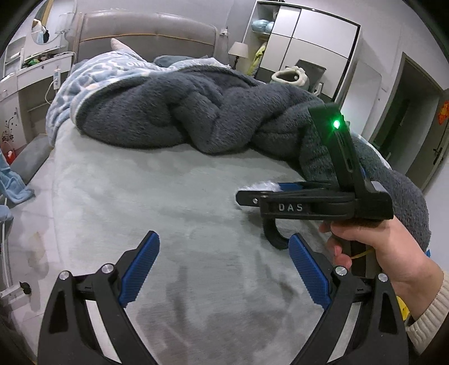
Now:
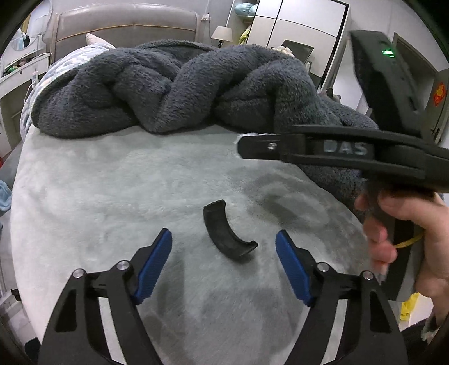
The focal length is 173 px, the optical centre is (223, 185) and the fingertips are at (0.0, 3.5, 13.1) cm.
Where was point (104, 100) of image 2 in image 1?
[164, 118]
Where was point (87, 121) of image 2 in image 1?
[148, 135]
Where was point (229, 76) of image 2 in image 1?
[270, 113]
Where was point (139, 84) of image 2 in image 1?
[199, 111]
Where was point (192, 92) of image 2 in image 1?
[242, 124]
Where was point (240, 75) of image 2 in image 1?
[277, 112]
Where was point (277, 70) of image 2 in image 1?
[307, 112]
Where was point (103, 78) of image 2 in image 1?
[168, 100]
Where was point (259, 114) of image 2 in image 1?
[289, 145]
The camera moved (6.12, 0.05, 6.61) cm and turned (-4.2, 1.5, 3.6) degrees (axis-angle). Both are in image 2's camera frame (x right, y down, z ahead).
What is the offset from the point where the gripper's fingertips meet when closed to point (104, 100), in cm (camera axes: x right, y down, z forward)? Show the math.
In image 1: (164, 118)
Lens distortion: too large to triangulate
Estimated depth ≈ 18.1 cm
Right of the camera ≈ -17.0 cm
Down from the camera ≈ -12.3 cm
From the fingertips = (right, down, depth) − fingertips = (-17.0, -12.3, 18.1) − (0.0, 3.5, 13.1) = (-17.0, -15.8, 5.0) cm
Is that point where the fingertips would close? no
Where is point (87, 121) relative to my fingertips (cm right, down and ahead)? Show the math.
In image 1: (148, 135)
Lens distortion: too large to triangulate
Estimated depth ≈ 18.0 cm
Right of the camera ≈ -19.7 cm
Down from the camera ≈ -9.4 cm
From the fingertips = (right, down, depth) − fingertips = (-19.7, -9.4, 18.0) − (0.0, 3.5, 13.1) = (-19.7, -12.9, 4.9) cm
Is that point where the fingertips would close? no
